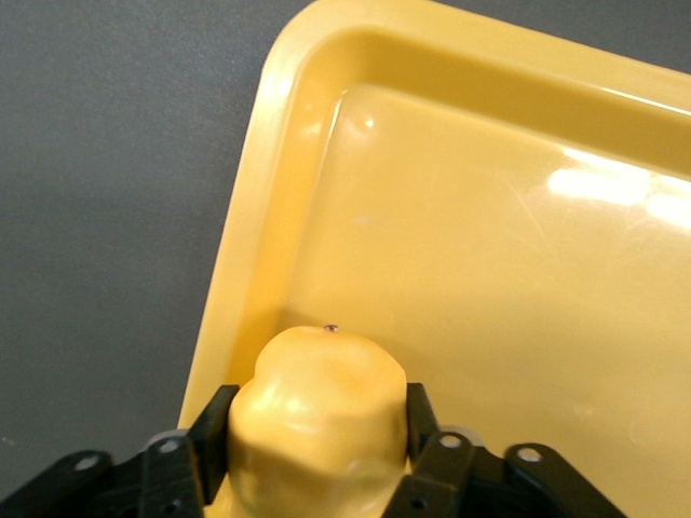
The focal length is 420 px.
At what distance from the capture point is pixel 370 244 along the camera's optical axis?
0.580 ft

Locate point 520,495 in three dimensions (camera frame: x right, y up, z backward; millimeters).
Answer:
(41, -55, -99)

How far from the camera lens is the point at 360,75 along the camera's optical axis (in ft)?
0.540

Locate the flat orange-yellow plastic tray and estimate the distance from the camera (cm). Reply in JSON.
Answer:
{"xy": [517, 248], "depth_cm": 17.5}

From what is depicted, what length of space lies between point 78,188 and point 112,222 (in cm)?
2.1

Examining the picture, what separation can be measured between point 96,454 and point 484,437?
0.495ft

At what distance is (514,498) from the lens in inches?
3.94

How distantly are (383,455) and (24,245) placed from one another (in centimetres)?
18.2

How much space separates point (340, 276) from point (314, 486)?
0.084 metres

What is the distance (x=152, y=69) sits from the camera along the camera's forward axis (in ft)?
0.574

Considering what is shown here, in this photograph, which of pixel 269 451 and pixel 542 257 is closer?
pixel 269 451

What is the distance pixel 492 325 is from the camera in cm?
17.9

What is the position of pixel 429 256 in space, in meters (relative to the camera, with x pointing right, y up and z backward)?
(0.034, 0.003, -0.177)

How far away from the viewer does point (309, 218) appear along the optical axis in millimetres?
176

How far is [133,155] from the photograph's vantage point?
180 millimetres

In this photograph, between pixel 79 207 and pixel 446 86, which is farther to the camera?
pixel 79 207

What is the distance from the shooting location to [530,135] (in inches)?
6.67

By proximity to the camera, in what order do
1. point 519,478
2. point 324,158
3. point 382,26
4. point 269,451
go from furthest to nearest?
point 324,158
point 382,26
point 269,451
point 519,478
